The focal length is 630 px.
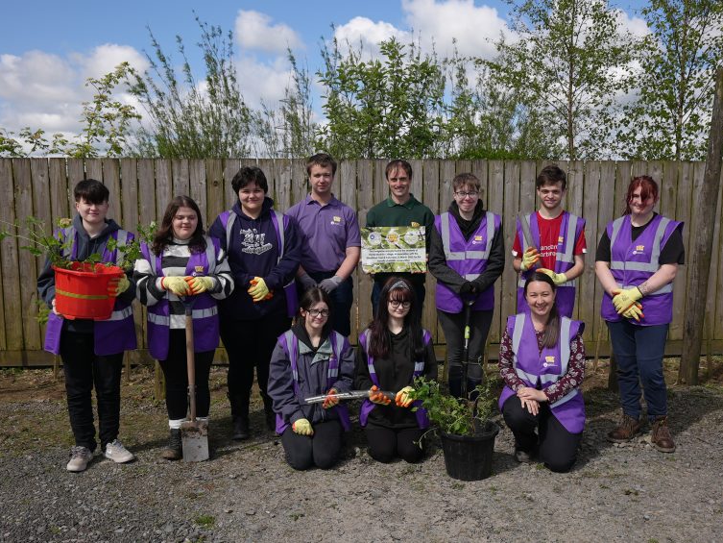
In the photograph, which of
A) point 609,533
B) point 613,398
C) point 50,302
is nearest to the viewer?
point 609,533

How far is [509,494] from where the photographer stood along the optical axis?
352 cm

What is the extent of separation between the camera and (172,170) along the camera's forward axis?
6.03 m

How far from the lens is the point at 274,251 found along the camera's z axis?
4.28m

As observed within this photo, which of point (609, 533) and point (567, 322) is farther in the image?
point (567, 322)

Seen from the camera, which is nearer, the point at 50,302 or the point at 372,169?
the point at 50,302

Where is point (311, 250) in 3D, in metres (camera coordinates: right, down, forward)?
(-0.36, -0.15, 4.55)

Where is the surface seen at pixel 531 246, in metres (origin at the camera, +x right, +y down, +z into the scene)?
(1.20, -0.18, 4.42)

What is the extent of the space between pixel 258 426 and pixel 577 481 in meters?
2.32

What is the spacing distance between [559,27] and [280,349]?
735 cm

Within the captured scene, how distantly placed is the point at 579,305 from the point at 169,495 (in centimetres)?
433

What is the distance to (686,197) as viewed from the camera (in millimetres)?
6186

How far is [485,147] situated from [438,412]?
5.68 meters

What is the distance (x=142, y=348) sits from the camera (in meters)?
6.26

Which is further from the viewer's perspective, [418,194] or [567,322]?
[418,194]

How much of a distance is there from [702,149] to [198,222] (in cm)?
745

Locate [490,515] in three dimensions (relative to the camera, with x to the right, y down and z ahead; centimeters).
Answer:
(67, 127, 327)

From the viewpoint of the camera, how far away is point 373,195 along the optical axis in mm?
6102

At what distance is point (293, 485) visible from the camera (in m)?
3.71

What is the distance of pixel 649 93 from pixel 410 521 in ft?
25.5

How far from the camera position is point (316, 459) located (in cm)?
392

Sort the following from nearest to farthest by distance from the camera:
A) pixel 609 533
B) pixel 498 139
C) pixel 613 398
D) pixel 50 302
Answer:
pixel 609 533 → pixel 50 302 → pixel 613 398 → pixel 498 139

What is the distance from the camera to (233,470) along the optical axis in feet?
13.0
